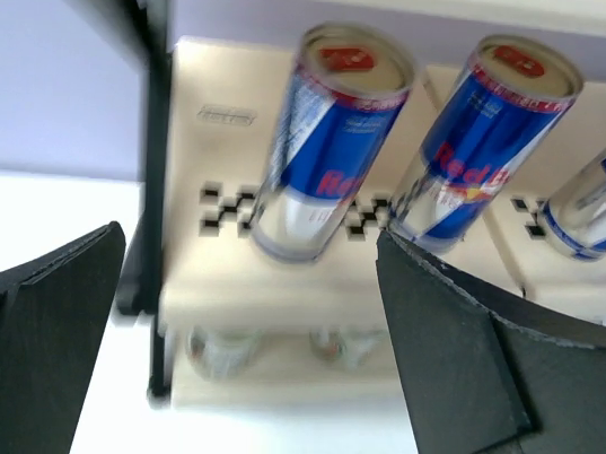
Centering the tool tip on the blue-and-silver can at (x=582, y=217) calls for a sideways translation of 21.7 cm right.
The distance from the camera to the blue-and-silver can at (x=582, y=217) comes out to 29.4 cm.
